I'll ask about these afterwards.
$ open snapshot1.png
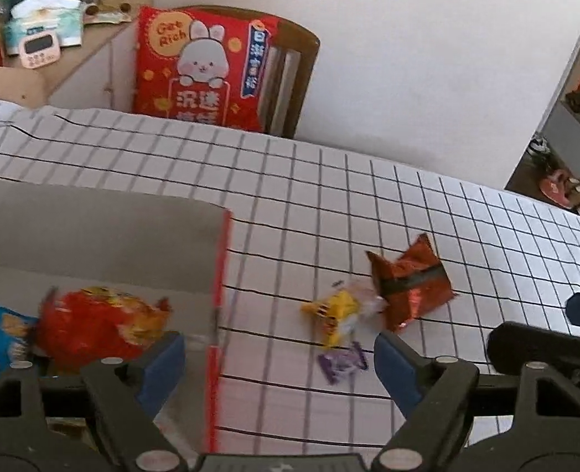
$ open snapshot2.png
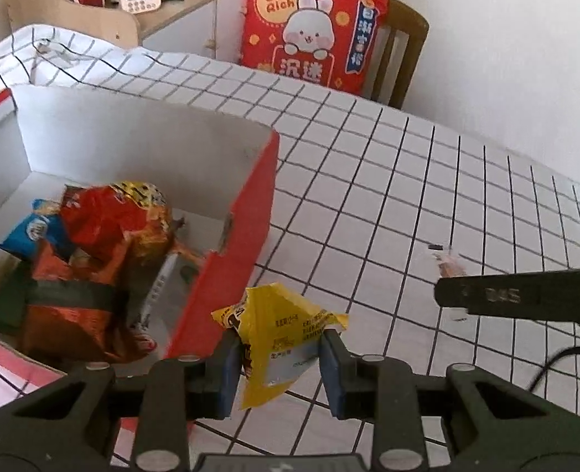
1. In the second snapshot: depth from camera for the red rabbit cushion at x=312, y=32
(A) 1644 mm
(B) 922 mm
B
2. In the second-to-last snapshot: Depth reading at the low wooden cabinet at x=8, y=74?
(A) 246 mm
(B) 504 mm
B
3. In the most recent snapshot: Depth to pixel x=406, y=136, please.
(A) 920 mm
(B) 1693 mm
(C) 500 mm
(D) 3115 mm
C
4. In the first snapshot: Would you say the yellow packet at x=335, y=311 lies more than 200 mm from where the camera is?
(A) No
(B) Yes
B
